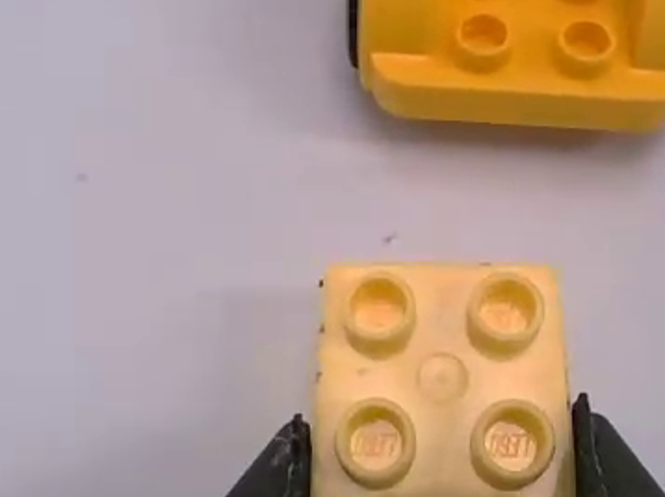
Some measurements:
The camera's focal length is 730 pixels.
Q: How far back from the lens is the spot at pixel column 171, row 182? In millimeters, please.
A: 131 millimetres
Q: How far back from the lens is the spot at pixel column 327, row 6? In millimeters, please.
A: 145 millimetres
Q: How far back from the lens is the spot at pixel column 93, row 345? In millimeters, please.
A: 120 millimetres
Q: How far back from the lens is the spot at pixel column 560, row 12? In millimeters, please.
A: 115 millimetres
